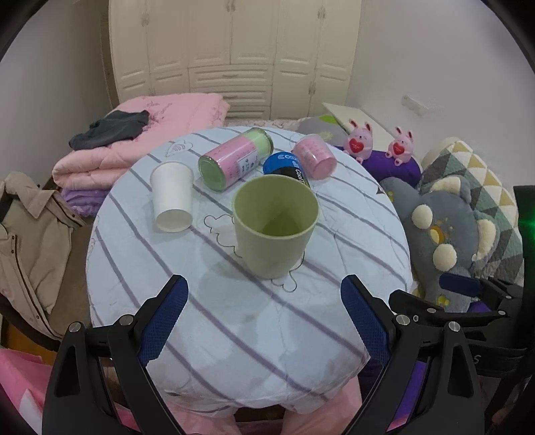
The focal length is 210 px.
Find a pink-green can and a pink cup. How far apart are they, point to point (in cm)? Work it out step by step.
Pink-green can: pixel (234, 159), depth ≈ 31.0 cm
Pink cup: pixel (316, 156), depth ≈ 34.0 cm
Difference in the image plane ≈ 13.9 cm
Depth difference = 34.0 - 31.0 = 3.0 cm
Distance = √(difference in the image plane² + depth difference²) = √(13.9² + 3.0²) = 14.2 cm
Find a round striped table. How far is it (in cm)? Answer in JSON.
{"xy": [254, 321], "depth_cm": 20.2}
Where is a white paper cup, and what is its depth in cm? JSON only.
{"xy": [172, 197], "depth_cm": 25.0}
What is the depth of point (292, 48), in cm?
137.4
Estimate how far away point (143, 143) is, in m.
0.764
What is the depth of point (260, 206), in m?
0.220
